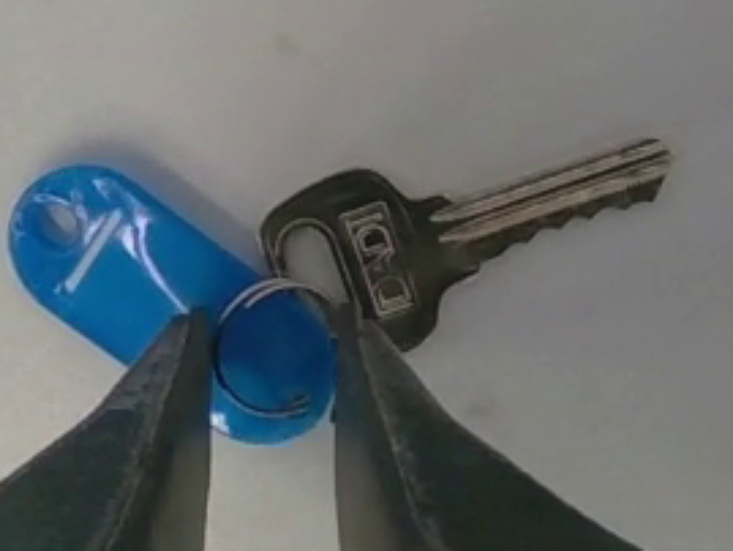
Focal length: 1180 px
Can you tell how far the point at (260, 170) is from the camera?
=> 153 mm
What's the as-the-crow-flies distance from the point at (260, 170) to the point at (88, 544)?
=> 81 mm
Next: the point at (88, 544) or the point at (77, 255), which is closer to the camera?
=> the point at (88, 544)
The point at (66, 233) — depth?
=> 153 mm
